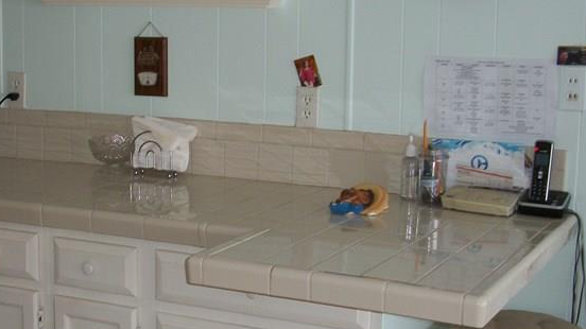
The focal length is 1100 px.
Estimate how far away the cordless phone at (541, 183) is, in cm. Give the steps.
Edges: (544, 140), (544, 216)
Actual size across the view: about 19.3 cm
Size in the image = 216 - 140 = 76 px
Depth = focal length * actual size / size in the image = 1100 * 19.3 / 76 = 279.3 cm
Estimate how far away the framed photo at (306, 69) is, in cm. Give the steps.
Edges: (306, 55), (315, 88)
Actual size across the view: about 9.9 cm
Size in the image = sqrt((315 - 306)^2 + (88 - 55)^2) = 34 px
Depth = focal length * actual size / size in the image = 1100 * 9.9 / 34 = 320.3 cm
